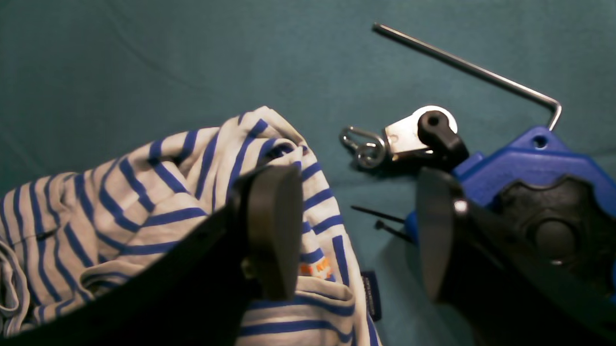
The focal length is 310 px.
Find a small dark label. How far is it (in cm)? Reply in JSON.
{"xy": [367, 275], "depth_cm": 20.2}
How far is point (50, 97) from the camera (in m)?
0.251
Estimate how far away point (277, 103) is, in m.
0.225
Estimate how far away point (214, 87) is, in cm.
23.2
